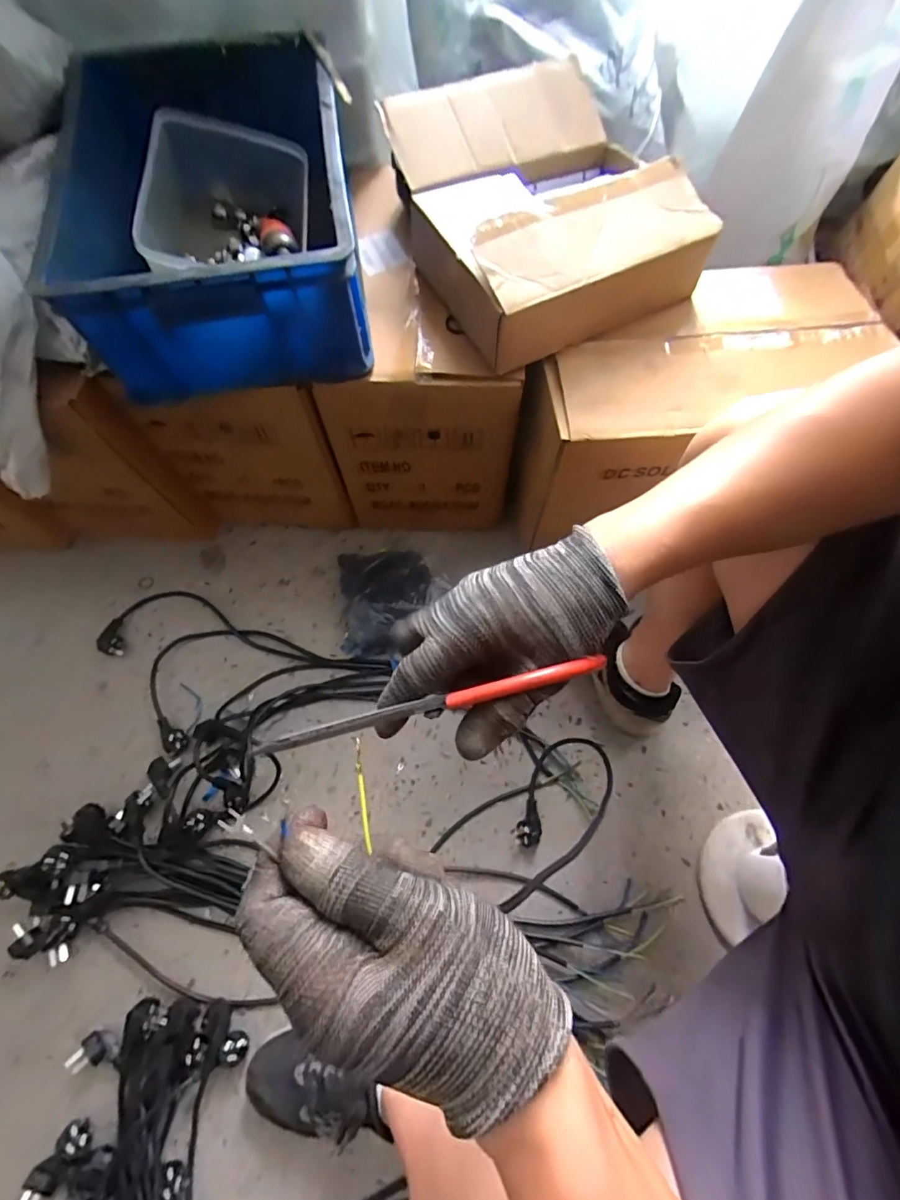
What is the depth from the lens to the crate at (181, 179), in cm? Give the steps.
Edge pixels: (184, 44), (184, 400)
Actual size across the view: about 42.7 cm
Size in pixels = 400 - 44 = 356 px
Focal length: about 480 px
Depth = focal length * actual size / size in pixels = 480 * 42.7 / 356 = 57.6 cm
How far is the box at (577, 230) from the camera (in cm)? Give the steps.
Edge pixels: (497, 72), (605, 333)
Actual size across the view: about 36.1 cm
Size in pixels = sqrt((605 - 497)^2 + (333 - 72)^2) = 282 px
Depth = focal length * actual size / size in pixels = 480 * 36.1 / 282 = 61.4 cm
